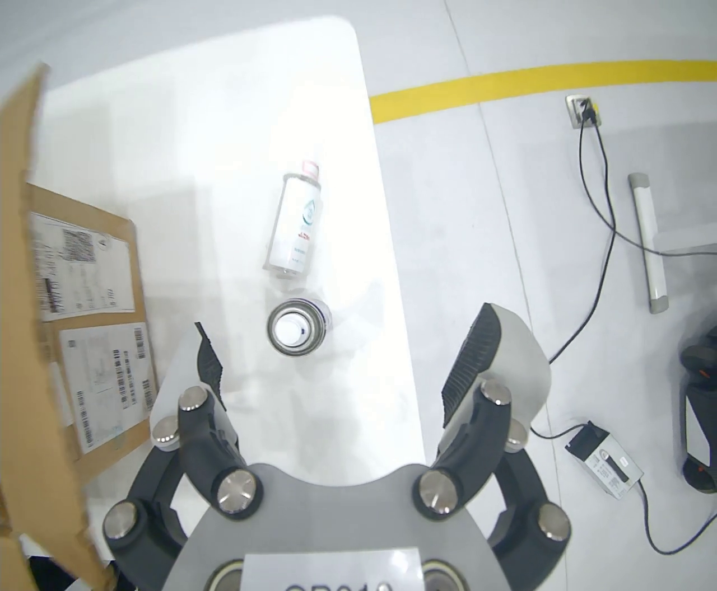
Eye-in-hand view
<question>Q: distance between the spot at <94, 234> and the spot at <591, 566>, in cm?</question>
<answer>161.3 centimeters</answer>
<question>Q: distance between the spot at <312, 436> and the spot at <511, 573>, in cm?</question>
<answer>26.9 centimeters</answer>
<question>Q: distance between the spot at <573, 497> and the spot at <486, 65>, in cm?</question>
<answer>149.2 centimeters</answer>
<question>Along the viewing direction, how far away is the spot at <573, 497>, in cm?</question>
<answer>84.8 centimeters</answer>
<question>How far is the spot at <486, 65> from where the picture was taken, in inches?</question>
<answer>33.5 inches</answer>
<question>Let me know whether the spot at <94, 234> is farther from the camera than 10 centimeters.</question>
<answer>Yep</answer>
